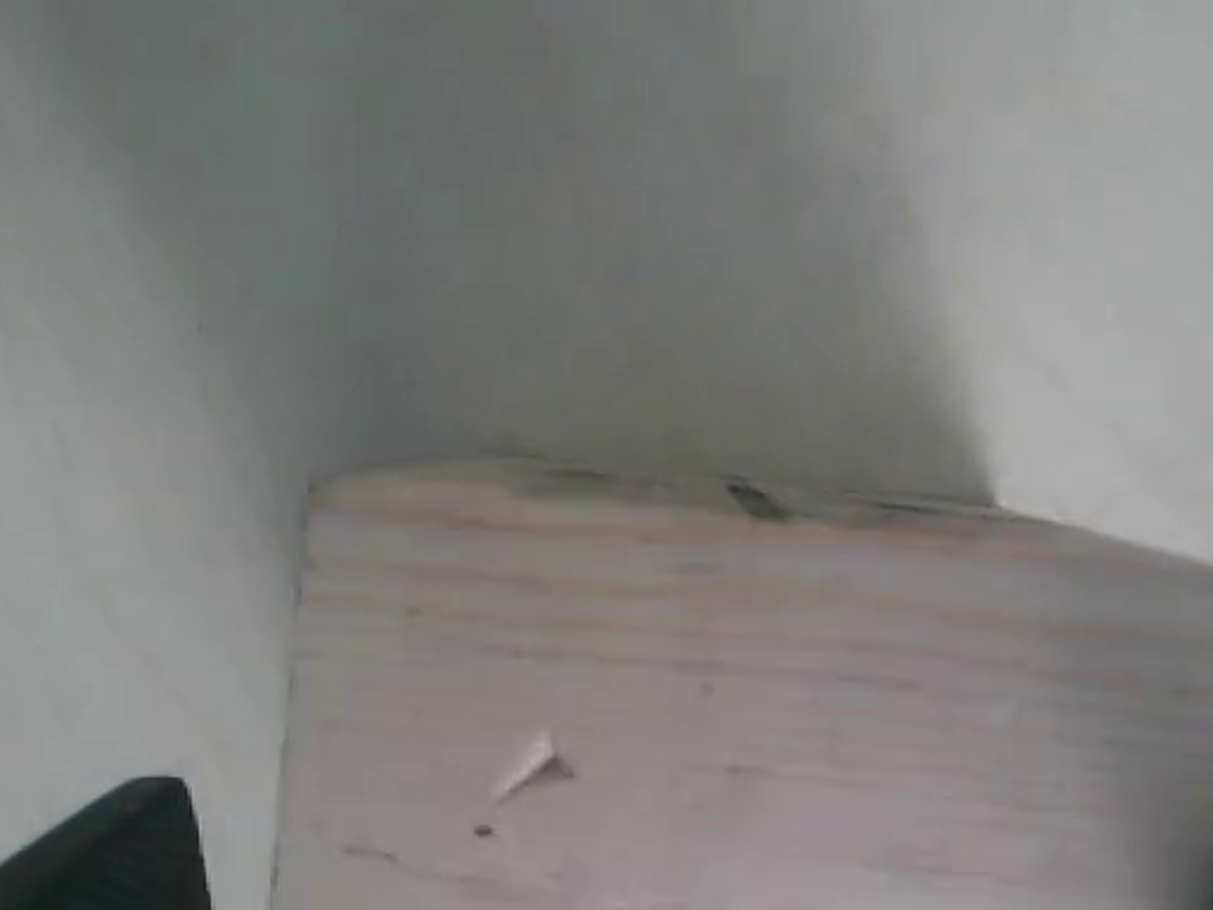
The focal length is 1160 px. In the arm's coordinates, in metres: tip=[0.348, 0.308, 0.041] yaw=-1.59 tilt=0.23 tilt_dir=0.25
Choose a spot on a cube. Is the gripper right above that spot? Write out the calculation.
Cube: at (745, 809)
Spot straight below the gripper: (660, 850)
Error right in the image ≈ 0.008 m
Error up in the image ≈ 0.014 m
Image right, in the arm's axes = (cos(yaw), sin(yaw)) = (cos(-1.59), sin(-1.59)) = (-0.019, -1.000)
Image up, in the arm's axes = (-sin(yaw), cos(yaw)) = (1.000, -0.019)
Move = error right × image right + error up × image up = 0.008 × (-0.019, -1.000) + 0.014 × (1.000, -0.019) = (0.014, -0.008) m
Target = tip + move = (0.348, 0.308) + (0.014, -0.008) = (0.362, 0.300) m
Distance to move = √(0.014² + (-0.008)²) = 0.016 m
Lined up (within 0.02 m)? 0.016 < 0.02, so yes
